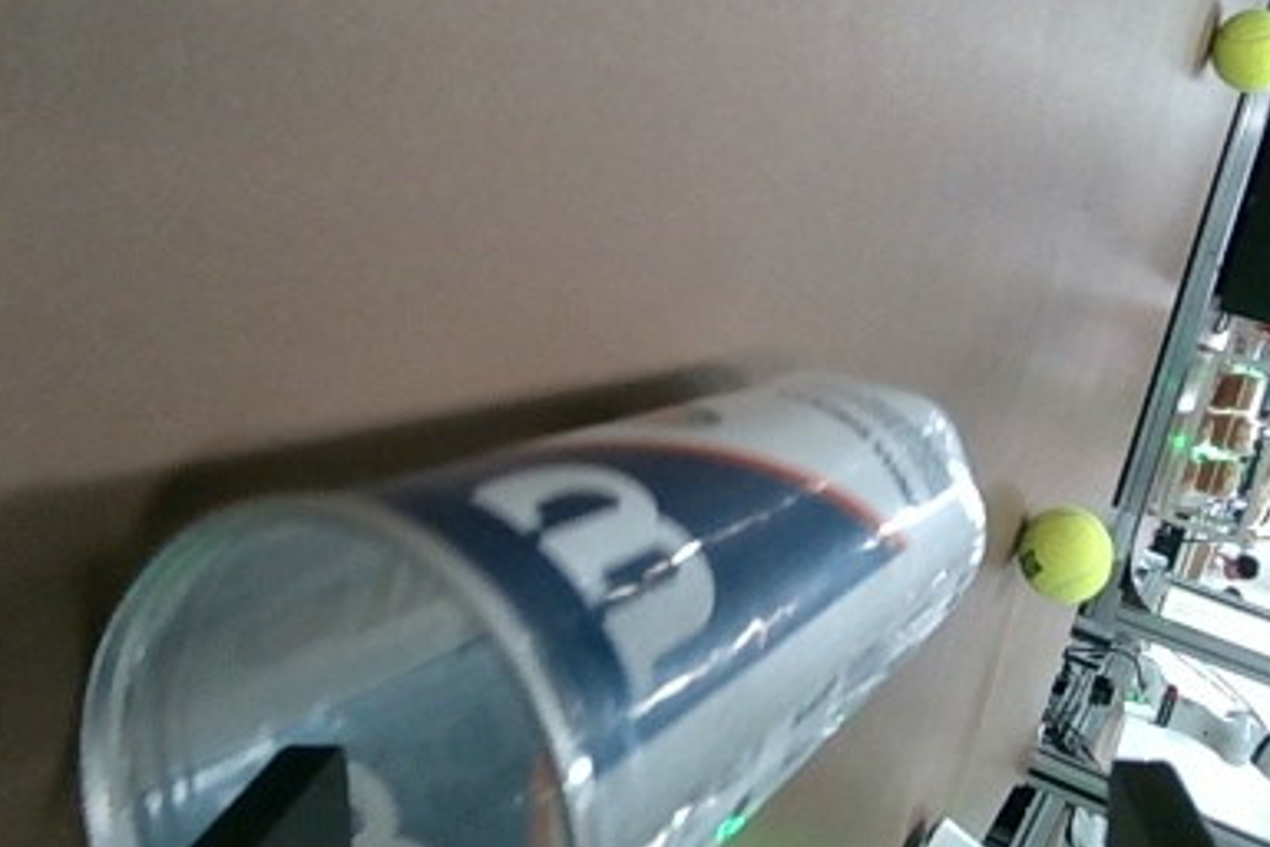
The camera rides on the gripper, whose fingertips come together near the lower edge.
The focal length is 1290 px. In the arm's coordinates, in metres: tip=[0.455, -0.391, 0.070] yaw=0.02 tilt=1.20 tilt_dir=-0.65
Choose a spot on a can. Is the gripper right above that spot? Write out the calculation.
Can: at (537, 696)
Spot straight below the gripper: (521, 733)
Error right in the image ≈ -0.006 m
Error up in the image ≈ 0.021 m
Image right, in the arm's axes = (cos(yaw), sin(yaw)) = (cos(0.02), sin(0.02)) = (1.000, 0.020)
Image up, in the arm's axes = (-sin(yaw), cos(yaw)) = (-0.020, 1.000)
Move = error right × image right + error up × image up = -0.006 × (1.000, 0.020) + 0.021 × (-0.020, 1.000) = (-0.006, 0.021) m
New position = tip + move = (0.455, -0.391) + (-0.006, 0.021) = (0.449, -0.370) m
Length of the move = √((-0.006)² + 0.021²) = 0.022 m
Lined up (within 0.02 m)? 0.022 ≥ 0.02, so no
